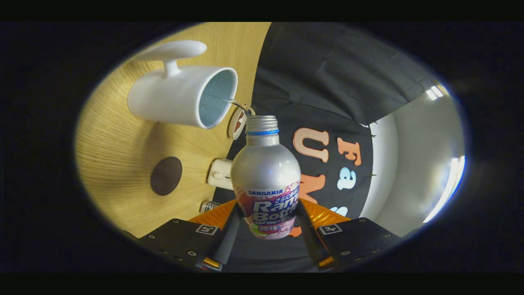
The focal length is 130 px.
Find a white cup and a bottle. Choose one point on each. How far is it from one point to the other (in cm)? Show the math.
White cup: pixel (175, 94), depth ≈ 7.1 cm
Bottle: pixel (264, 166), depth ≈ 9.7 cm
Offset across the image ≈ 8.7 cm
Depth offset = 9.7 − 7.1 = 2.6 cm
Total distance = √(offset across the image² + depth offset²) = √(8.7² + 2.6²) = 9.1 cm
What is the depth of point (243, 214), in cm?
12.6
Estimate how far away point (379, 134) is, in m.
1.29
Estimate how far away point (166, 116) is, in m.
0.09
